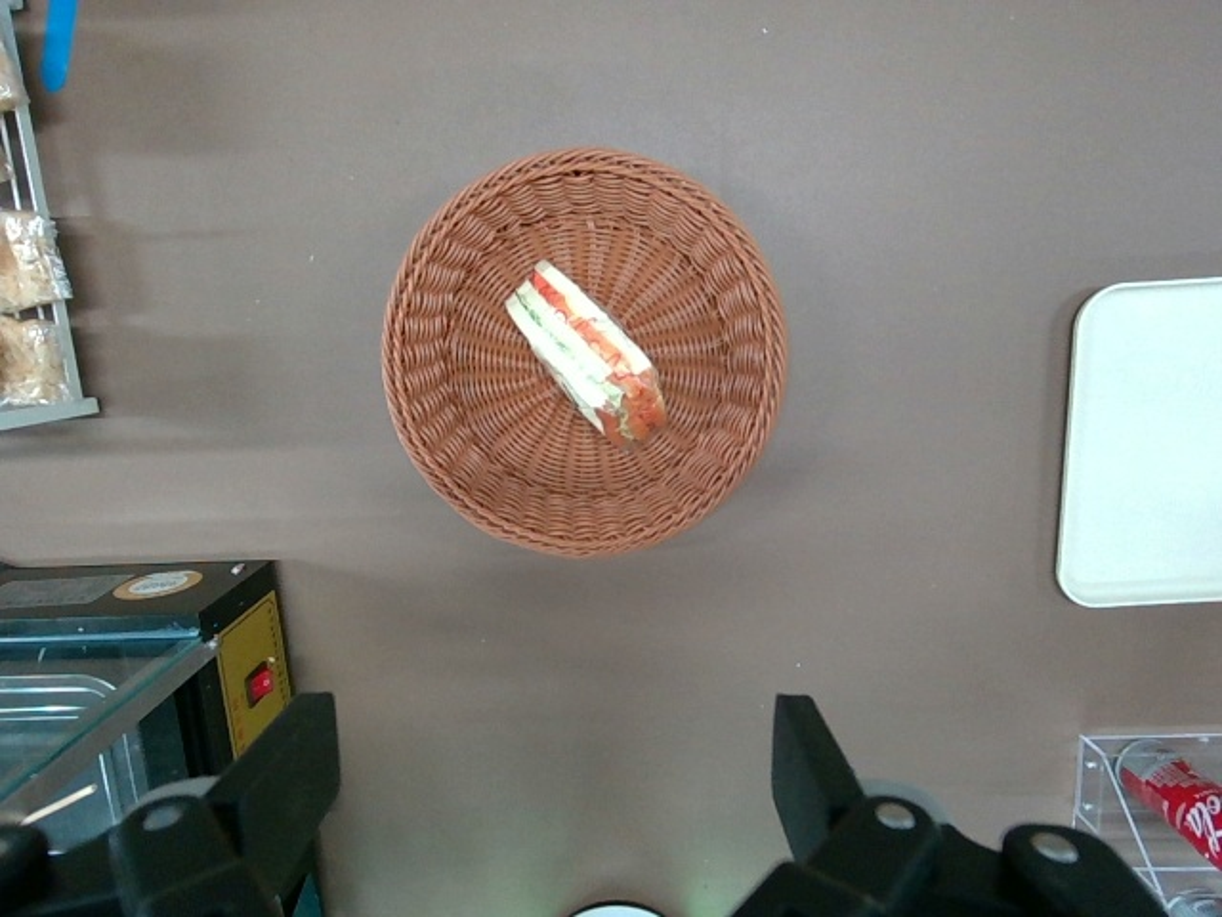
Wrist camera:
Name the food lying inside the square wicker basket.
The wicker basket is round, not square, and a sandwich is lying inside it.
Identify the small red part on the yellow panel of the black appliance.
It is a switch.
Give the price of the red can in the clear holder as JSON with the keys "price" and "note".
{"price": null, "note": "The price can't be told from the photo."}
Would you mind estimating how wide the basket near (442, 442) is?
Somewhere near 29.2 cm.
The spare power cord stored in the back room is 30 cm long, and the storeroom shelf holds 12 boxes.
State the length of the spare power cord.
The spare power cord is 30 cm long.
